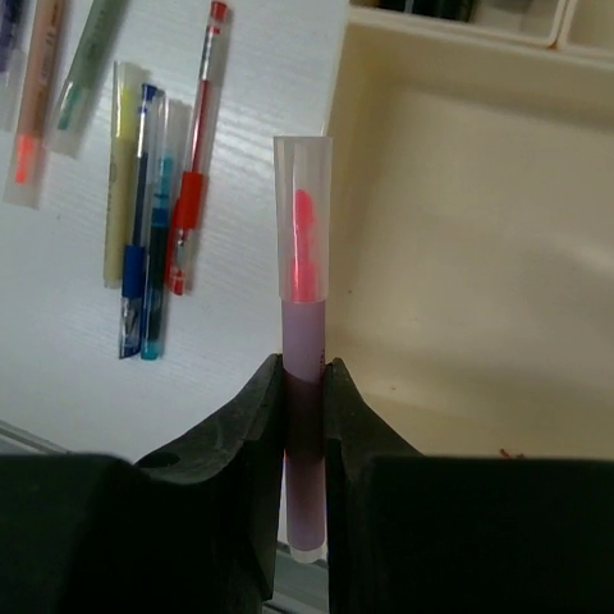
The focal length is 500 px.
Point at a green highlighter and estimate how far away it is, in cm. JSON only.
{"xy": [82, 83], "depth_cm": 26.4}
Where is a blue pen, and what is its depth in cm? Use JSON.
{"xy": [174, 114], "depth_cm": 26.1}
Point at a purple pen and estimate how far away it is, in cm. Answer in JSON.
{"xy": [302, 156], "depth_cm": 11.0}
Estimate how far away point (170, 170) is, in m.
0.264
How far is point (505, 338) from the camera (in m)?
0.254
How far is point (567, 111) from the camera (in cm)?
22.8
